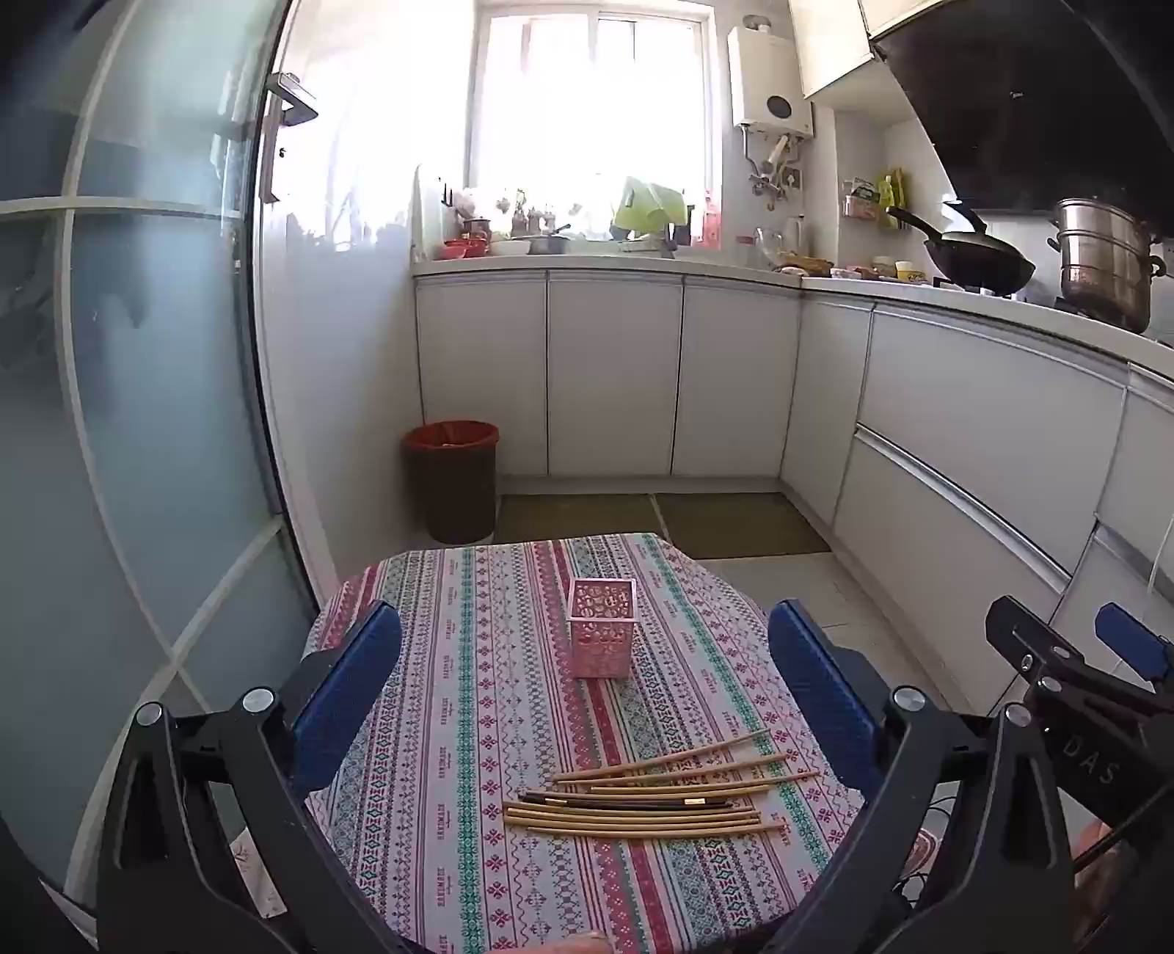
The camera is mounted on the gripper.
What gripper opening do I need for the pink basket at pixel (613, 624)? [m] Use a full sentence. The pink basket at pixel (613, 624) has a width of 0.069 m.
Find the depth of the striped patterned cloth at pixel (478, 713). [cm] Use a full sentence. The range from the camera to the striped patterned cloth at pixel (478, 713) is 44.9 cm.
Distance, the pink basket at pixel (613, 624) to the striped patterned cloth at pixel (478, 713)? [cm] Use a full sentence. The actual distance between the pink basket at pixel (613, 624) and the striped patterned cloth at pixel (478, 713) is close to 18.5 cm.
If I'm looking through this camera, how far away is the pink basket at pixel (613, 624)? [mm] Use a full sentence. The estimated depth of the pink basket at pixel (613, 624) from the camera is 466 mm.
